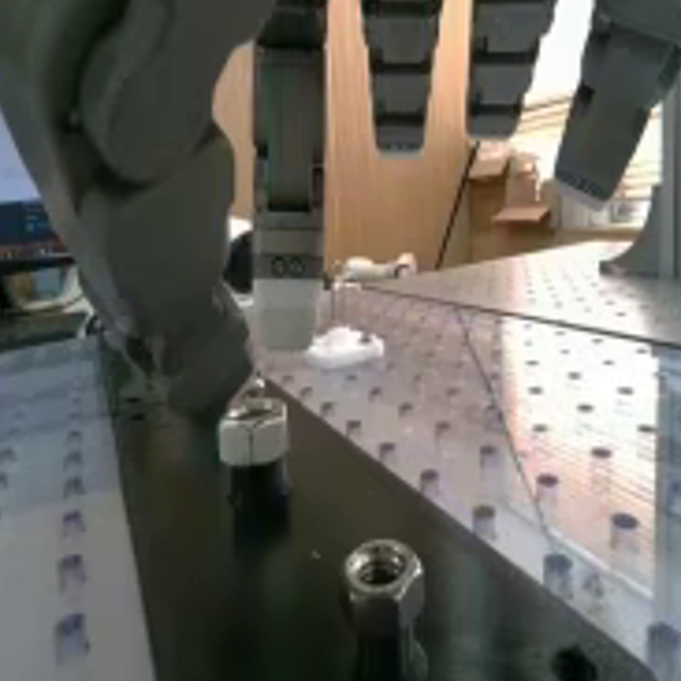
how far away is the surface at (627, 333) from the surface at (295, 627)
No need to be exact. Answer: roughly 25 centimeters
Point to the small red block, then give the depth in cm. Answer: I can't find the small red block in this picture.
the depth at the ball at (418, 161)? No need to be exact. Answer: No ball in view, so I can't say.
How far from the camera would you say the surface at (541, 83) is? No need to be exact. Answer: The camera is 309 centimeters from the surface at (541, 83).
